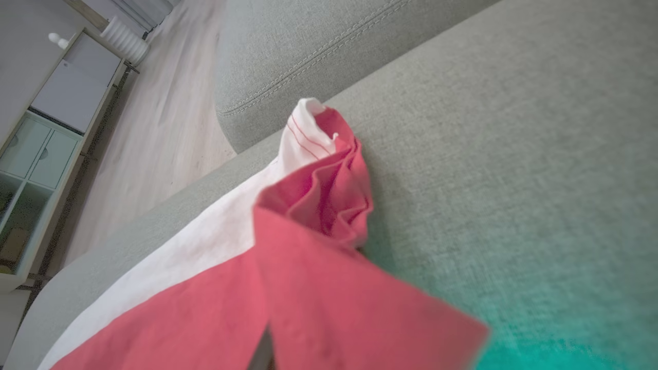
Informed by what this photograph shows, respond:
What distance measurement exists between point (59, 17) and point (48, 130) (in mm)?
1372

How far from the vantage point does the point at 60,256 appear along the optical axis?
153.2 cm

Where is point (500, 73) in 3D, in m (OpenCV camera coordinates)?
(0.072, -0.056, 0.104)

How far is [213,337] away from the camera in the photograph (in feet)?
0.295

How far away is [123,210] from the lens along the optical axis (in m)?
1.231

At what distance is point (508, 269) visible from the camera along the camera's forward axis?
7.2 cm

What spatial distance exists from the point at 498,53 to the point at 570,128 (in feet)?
0.172

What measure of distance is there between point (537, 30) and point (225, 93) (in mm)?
316

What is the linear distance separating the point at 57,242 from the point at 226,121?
2.232 m

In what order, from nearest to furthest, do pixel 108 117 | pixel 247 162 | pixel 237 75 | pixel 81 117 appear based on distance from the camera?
pixel 247 162
pixel 237 75
pixel 81 117
pixel 108 117

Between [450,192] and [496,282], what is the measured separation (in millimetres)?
33

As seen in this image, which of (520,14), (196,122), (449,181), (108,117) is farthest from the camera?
(108,117)

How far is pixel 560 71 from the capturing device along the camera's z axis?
91 mm

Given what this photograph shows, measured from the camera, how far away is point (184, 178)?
1021mm

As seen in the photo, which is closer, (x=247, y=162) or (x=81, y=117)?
(x=247, y=162)

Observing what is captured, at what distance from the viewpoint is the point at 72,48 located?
1.782 m

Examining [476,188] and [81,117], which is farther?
[81,117]

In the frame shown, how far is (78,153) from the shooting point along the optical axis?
163.1cm

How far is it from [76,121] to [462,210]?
245.5 cm

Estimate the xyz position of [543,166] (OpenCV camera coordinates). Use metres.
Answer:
(0.069, -0.012, 0.079)

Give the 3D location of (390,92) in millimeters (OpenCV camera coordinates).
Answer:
(33, -62, 137)

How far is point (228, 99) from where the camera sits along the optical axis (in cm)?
31.4

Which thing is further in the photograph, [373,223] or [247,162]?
[247,162]
